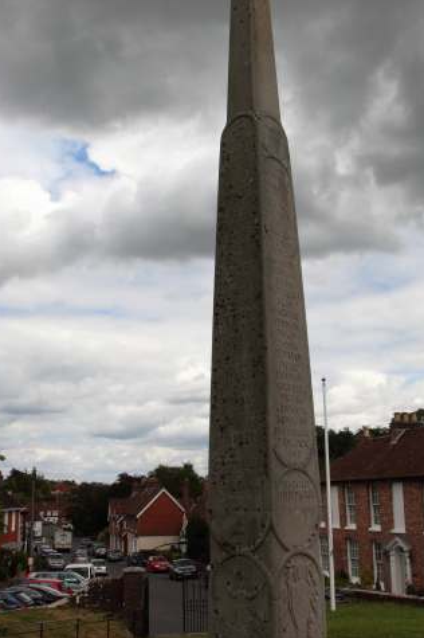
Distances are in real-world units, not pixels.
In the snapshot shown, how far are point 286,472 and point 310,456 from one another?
0.36 m

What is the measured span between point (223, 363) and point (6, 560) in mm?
45226

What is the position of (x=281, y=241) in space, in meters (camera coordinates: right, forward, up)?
(0.56, 5.41, 0.62)

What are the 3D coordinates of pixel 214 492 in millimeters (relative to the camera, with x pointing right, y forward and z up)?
(19, 5093, -1304)

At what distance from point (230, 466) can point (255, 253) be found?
1636 mm

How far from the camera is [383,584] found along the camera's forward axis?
2944cm

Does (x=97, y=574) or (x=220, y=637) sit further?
(x=97, y=574)

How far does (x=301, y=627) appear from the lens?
4775 mm

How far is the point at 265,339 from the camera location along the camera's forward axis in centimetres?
502

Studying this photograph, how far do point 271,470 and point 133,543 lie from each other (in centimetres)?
6940

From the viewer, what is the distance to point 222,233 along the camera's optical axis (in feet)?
18.4

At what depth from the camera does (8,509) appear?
59.4 m

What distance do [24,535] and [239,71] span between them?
74.4 meters

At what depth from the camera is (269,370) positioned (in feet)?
16.3

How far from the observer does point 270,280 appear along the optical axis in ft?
17.0

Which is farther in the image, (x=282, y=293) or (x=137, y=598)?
(x=137, y=598)

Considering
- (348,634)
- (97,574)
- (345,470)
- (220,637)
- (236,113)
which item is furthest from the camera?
(97,574)

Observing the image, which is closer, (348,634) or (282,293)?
(282,293)

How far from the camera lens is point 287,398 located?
16.6ft

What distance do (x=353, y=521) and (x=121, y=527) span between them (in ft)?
169

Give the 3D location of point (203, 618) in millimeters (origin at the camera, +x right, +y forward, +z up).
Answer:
(-284, 23406, -10376)

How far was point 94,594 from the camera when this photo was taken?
2594 centimetres

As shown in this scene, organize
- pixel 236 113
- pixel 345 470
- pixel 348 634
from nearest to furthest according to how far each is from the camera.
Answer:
pixel 236 113
pixel 348 634
pixel 345 470
